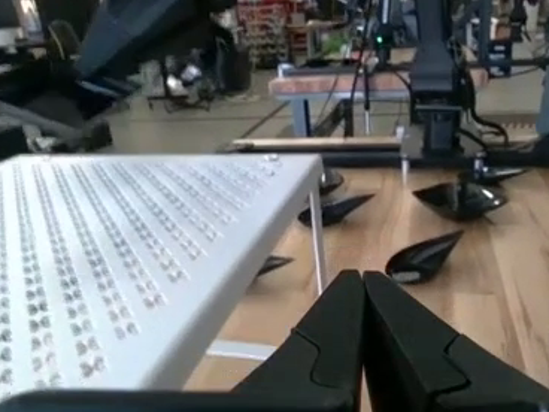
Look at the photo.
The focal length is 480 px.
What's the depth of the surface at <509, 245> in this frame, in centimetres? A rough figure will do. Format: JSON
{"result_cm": 49}
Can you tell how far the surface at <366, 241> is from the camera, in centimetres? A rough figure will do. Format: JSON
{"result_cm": 54}
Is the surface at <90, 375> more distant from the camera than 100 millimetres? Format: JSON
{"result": true}
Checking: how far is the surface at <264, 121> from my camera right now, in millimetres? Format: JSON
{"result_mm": 5208}
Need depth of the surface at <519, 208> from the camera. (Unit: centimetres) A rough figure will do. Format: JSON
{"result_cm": 57}
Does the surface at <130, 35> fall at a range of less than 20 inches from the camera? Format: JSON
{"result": true}
